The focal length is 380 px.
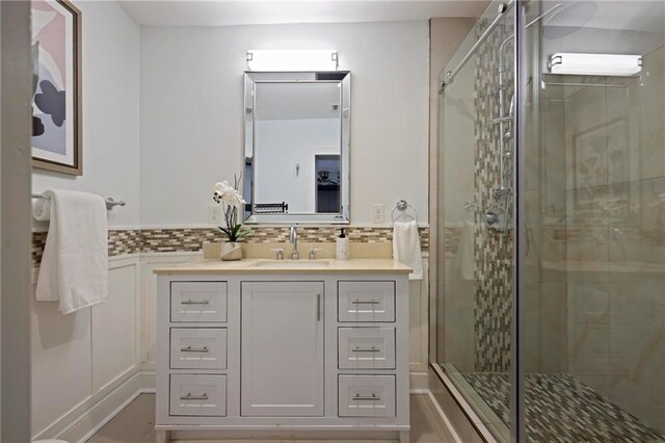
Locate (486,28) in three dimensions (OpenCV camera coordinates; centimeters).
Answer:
(68, -85, 167)

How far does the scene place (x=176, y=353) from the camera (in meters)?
1.71

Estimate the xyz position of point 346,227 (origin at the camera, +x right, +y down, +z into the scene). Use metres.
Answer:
(0.08, 0.03, 2.26)

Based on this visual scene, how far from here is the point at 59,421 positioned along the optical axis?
1.62 m

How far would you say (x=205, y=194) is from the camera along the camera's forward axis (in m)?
2.28

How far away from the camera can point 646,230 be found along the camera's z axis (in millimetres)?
1337

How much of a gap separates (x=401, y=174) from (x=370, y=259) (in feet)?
1.78

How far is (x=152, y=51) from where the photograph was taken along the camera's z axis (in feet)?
7.49

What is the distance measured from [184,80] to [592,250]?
2284 mm

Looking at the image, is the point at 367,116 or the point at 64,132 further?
the point at 367,116

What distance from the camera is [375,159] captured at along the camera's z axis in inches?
89.2

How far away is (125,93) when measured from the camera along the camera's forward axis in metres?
2.15

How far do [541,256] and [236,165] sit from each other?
1.68 meters

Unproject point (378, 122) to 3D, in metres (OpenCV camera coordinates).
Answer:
(0.28, -0.59, 2.26)

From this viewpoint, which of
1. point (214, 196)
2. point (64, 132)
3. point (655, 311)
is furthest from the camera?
point (214, 196)

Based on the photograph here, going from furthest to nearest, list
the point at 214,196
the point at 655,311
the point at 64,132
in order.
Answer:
the point at 214,196 → the point at 64,132 → the point at 655,311

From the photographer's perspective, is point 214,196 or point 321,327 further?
point 214,196

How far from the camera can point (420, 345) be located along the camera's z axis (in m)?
2.27

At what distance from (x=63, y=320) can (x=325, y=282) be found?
1.15 meters

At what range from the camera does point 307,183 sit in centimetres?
226

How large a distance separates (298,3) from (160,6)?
0.77m

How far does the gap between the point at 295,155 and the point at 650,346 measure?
72.9 inches
